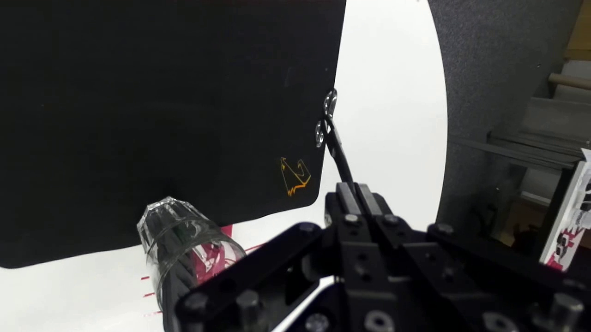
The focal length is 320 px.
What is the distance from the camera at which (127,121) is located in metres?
0.300

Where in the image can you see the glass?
[180, 230]

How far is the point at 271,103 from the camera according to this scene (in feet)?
1.267

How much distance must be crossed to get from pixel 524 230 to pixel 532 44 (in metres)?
1.463

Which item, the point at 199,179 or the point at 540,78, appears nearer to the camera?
the point at 199,179

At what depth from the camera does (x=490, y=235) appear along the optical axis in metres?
2.859

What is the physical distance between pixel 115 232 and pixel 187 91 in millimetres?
163

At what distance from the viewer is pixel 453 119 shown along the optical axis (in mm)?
2082

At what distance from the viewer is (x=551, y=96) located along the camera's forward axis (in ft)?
9.647

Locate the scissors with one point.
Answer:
(340,154)

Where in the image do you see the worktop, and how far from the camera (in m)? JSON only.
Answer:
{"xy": [392, 92], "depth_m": 0.517}

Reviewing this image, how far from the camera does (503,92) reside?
236.9 centimetres

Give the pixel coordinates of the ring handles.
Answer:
(331,103)

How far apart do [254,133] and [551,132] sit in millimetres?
3143

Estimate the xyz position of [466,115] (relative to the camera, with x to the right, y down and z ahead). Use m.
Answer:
(1.196, -0.342, 2.156)

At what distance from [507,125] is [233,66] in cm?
290.7

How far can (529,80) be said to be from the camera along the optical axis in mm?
2571

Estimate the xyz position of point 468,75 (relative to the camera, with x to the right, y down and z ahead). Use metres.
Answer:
(1.134, -0.574, 2.019)

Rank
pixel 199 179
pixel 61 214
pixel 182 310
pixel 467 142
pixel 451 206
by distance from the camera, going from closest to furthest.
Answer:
pixel 182 310 → pixel 61 214 → pixel 199 179 → pixel 467 142 → pixel 451 206

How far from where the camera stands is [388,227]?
0.125 m

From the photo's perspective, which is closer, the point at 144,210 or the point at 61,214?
the point at 61,214
